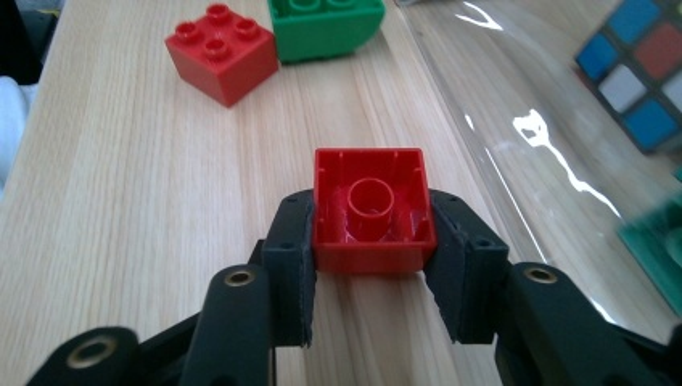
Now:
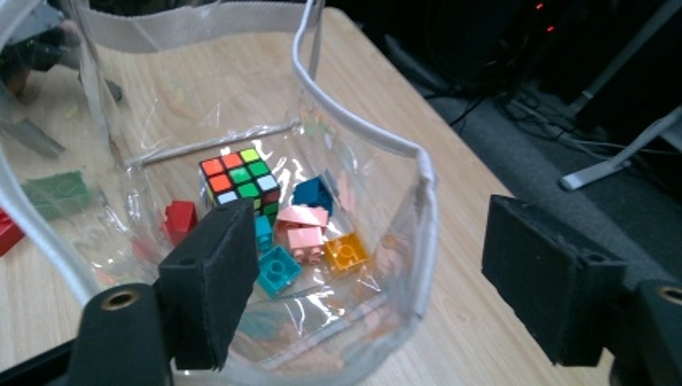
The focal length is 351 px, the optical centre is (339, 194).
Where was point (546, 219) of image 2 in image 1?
on the gripper
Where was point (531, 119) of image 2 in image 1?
out of view
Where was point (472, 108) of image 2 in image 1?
out of view
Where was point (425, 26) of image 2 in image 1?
out of view
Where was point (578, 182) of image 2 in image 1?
out of view
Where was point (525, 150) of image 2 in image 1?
out of view
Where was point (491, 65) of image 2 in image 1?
out of view
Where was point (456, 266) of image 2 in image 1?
out of view
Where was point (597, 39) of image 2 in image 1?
out of view
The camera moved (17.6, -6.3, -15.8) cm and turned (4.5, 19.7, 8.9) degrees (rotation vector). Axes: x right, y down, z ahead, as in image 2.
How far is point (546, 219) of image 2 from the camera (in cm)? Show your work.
Match in image 1: it moves with the camera, so can't triangulate
Estimated depth ~ 8.0 cm
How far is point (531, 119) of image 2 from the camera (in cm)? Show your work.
Match in image 1: out of view, so can't triangulate
Estimated depth ~ 180.5 cm
